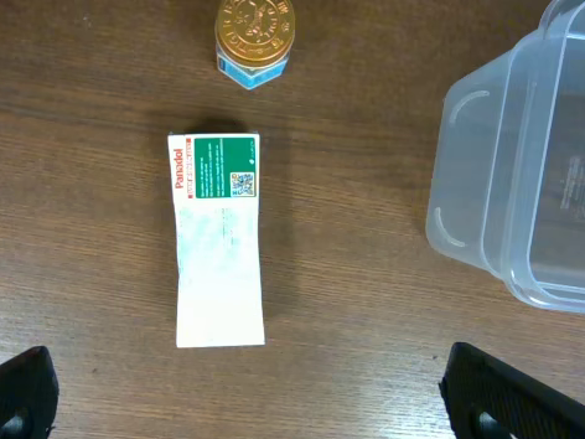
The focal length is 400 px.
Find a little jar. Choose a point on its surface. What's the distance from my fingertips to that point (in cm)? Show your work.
Where the fingertips would meet: at (250, 367), depth ~ 9.5 cm
Little jar: at (253, 36), depth ~ 19.9 cm
Forward = object depth - fingertip depth = 19.9 - 9.5 = 10.4 cm
Right of the fingertips ~ 0.0 cm
Down from the fingertips ~ -12.7 cm
Distance = sqrt(forward**2 + right**2 + down**2) = sqrt(10.4**2 + 0.0**2 + (-12.7)**2) = 16.4 cm
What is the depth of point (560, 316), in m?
0.272
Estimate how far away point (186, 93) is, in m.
0.248
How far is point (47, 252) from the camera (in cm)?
24.9
